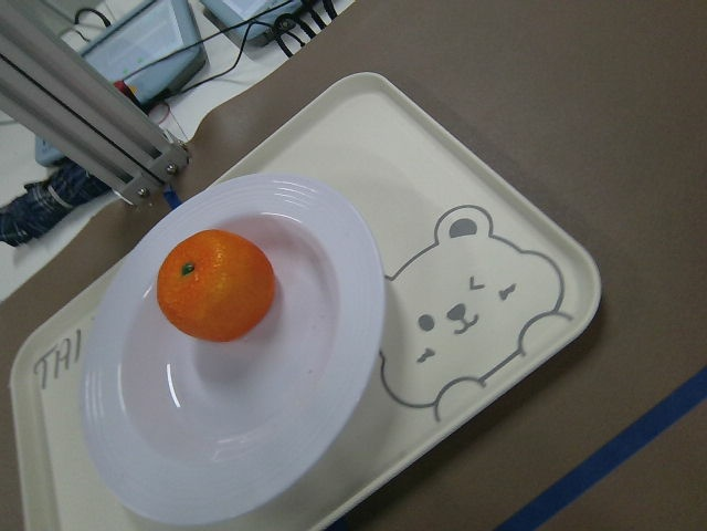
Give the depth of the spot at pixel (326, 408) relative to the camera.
27.6 centimeters
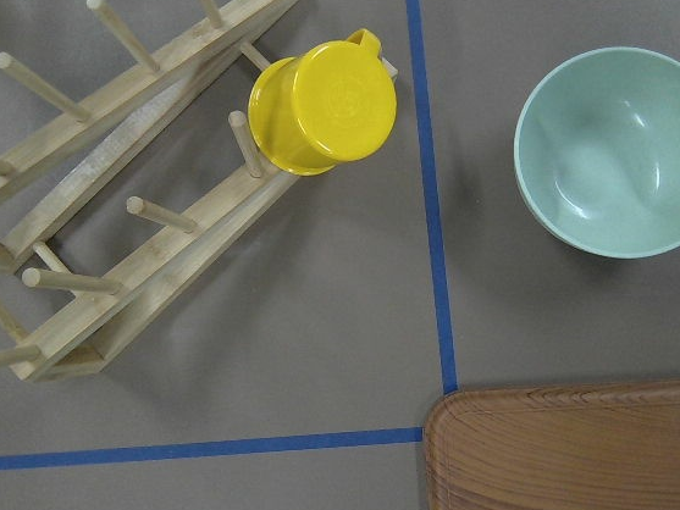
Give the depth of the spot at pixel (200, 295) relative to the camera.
42.3 centimeters
